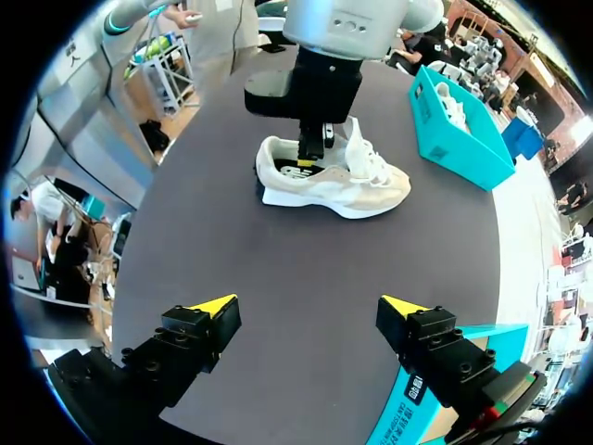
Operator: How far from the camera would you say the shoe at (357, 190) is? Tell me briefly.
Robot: That's 30.8 centimetres.
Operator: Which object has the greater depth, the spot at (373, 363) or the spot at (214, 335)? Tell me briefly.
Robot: The spot at (373, 363), by depth.
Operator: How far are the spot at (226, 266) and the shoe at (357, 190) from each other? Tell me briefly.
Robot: 25.8 centimetres
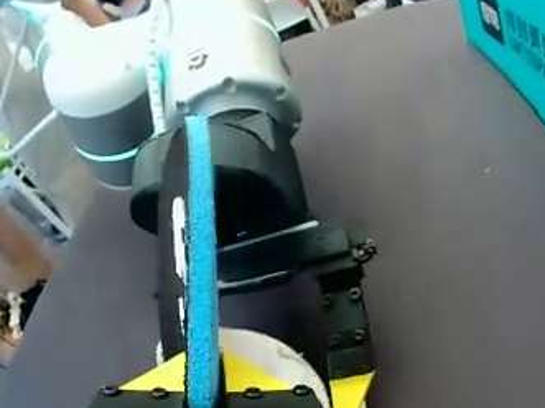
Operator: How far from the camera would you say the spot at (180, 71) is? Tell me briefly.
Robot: That's 21.6 centimetres.
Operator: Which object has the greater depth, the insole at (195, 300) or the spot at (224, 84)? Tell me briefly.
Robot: The spot at (224, 84), by depth.
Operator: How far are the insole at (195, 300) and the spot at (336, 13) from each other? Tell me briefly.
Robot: 255.2 centimetres
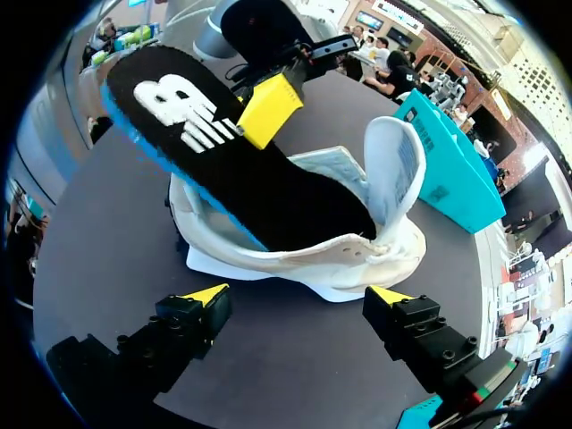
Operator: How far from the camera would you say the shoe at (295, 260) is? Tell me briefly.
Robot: That's 11.1 centimetres.
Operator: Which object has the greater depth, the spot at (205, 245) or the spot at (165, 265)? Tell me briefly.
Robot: The spot at (165, 265), by depth.
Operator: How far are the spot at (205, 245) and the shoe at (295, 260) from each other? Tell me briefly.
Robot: 6.0 centimetres
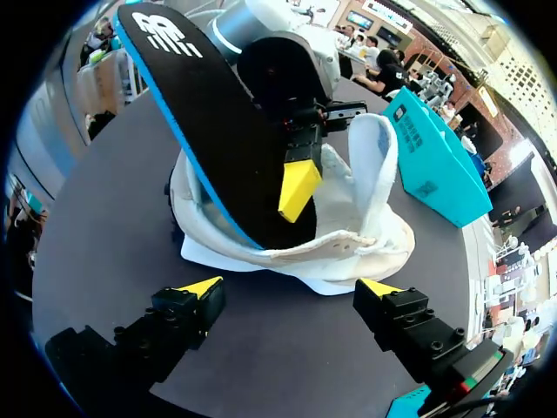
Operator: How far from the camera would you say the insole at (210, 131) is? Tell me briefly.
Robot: That's 7.2 centimetres.
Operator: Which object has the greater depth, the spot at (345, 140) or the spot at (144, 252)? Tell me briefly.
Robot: The spot at (345, 140), by depth.
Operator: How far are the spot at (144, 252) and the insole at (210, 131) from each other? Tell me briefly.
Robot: 16.9 centimetres
